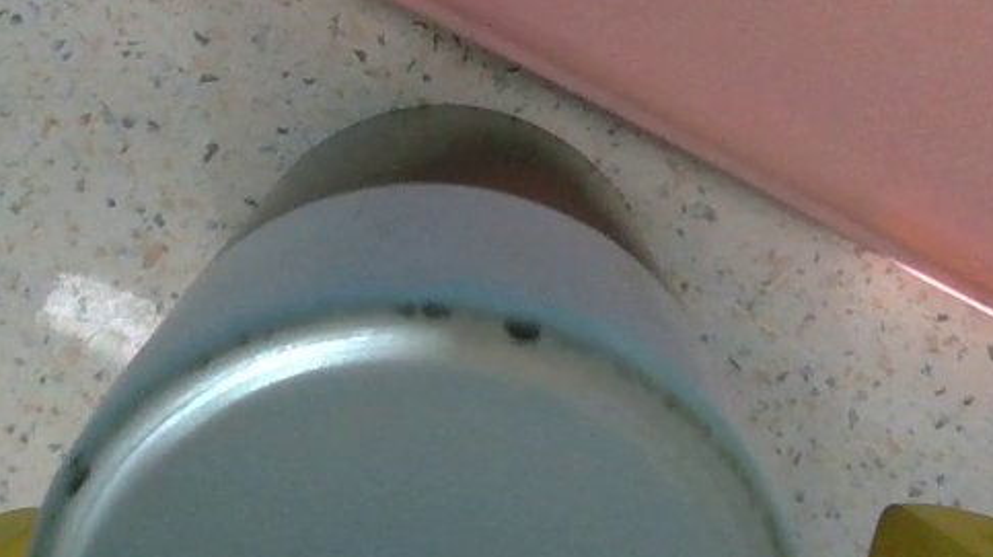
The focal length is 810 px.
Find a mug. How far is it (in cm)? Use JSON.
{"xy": [418, 469], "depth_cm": 6.4}
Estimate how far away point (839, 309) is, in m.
0.166
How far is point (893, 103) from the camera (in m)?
0.155
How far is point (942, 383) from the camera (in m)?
0.170
